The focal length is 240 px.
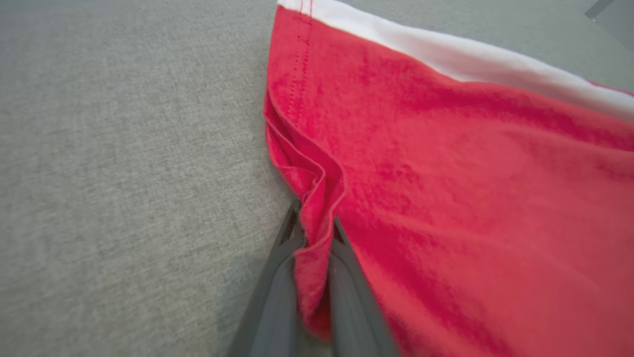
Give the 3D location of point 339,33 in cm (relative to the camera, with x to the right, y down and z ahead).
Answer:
(1.1, -8.2, 12.4)

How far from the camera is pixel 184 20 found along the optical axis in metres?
0.136

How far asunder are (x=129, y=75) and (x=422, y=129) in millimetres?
144

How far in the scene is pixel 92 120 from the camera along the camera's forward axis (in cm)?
9.5

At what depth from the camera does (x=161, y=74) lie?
4.45 inches

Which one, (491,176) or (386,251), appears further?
(491,176)

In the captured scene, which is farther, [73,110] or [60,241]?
[73,110]

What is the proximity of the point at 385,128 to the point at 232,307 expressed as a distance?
0.100 m

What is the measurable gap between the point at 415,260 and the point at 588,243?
92 mm

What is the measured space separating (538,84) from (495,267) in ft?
0.391

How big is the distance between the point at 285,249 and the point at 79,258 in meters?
0.066

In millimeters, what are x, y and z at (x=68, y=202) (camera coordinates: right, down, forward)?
(-87, 4, 79)

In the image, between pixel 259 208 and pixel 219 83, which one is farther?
pixel 219 83

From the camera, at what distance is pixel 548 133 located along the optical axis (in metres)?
0.132

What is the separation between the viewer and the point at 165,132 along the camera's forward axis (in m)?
0.100

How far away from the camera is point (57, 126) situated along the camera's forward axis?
9.1 cm

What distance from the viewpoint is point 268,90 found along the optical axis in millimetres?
113

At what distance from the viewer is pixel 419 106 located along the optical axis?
126mm

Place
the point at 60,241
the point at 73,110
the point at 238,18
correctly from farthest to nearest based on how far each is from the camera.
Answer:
the point at 238,18 → the point at 73,110 → the point at 60,241

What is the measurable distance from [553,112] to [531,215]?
2.75 inches

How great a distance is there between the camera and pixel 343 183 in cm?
9.5

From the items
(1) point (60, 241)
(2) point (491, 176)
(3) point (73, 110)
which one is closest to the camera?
(1) point (60, 241)

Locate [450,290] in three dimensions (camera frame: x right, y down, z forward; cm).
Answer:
(4.9, 3.7, 8.8)
